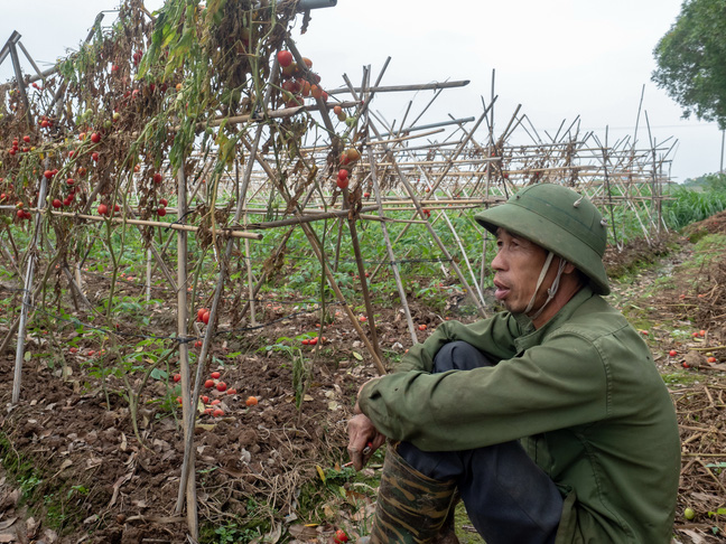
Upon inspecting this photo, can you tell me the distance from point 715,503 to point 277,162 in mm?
2810

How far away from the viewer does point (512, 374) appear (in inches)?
61.3

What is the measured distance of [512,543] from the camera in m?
1.69

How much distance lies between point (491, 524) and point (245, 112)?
189 centimetres

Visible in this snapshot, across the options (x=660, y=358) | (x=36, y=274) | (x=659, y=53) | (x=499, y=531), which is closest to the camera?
(x=499, y=531)

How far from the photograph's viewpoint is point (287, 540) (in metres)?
2.46

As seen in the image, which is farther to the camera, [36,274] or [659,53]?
[659,53]

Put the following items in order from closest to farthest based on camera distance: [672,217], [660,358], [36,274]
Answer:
[36,274], [660,358], [672,217]

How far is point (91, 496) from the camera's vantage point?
2539 millimetres

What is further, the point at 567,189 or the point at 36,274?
the point at 36,274

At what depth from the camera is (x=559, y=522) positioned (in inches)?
63.5

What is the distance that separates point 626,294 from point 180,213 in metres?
7.05

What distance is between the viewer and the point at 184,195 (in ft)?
8.12

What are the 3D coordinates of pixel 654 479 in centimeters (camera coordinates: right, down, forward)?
(87, 62, 162)

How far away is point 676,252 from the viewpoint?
12.4 m

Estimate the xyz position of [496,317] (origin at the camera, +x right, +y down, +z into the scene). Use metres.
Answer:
(0.57, 0.19, 2.28)

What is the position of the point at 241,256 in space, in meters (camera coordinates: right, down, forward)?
(-0.60, -0.07, 2.60)

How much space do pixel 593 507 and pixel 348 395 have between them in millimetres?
2310

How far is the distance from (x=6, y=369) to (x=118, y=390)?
3.48 feet

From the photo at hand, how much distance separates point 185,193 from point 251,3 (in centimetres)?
89

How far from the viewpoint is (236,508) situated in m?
2.50

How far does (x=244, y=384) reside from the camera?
374cm
